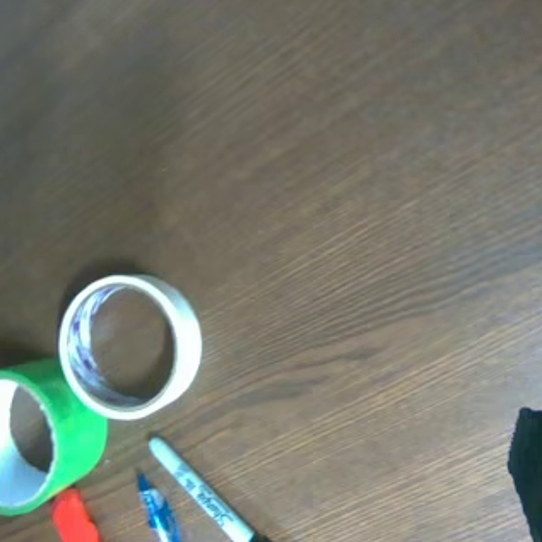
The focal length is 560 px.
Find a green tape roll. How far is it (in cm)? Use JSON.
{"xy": [21, 489], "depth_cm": 36.2}
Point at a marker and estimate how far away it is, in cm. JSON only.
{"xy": [202, 493], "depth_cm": 34.4}
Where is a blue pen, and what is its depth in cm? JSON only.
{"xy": [161, 517], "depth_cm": 35.6}
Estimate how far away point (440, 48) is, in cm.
32.4
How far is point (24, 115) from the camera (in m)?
0.41
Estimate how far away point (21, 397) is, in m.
0.40
